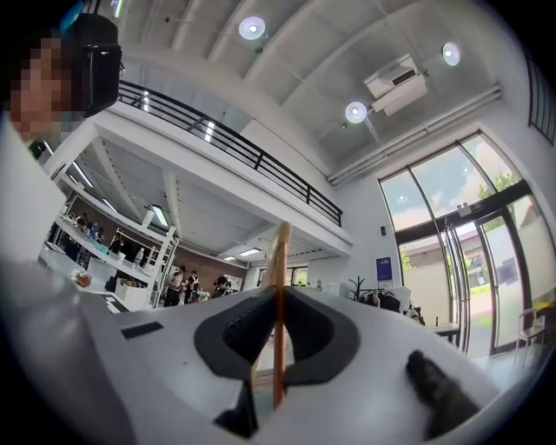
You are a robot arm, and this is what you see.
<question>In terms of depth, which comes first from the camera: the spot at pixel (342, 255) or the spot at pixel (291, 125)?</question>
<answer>The spot at pixel (342, 255).</answer>
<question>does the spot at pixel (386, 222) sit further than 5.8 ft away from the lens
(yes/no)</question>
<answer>Yes.</answer>
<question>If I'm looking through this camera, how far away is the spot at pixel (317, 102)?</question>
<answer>9.5 ft.</answer>
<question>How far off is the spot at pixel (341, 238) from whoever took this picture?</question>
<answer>9.4 ft.</answer>
